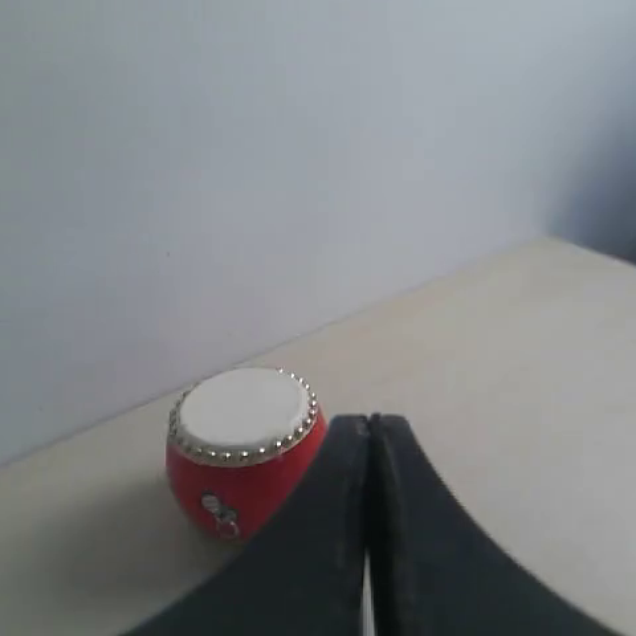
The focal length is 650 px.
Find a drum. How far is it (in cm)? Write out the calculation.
Position in the image: (243, 448)
Opposite edges: (183, 510), (293, 374)
Span in the image = sqrt((293 - 183)^2 + (510 - 374)^2) = 175 px
True span ≈ 14.0 cm
Depth = focal length * true span / span in the image = 650 * 14.0 / 175 = 52.0 cm
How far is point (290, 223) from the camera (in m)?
0.756
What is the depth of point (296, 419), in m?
0.528
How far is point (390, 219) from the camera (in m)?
0.856
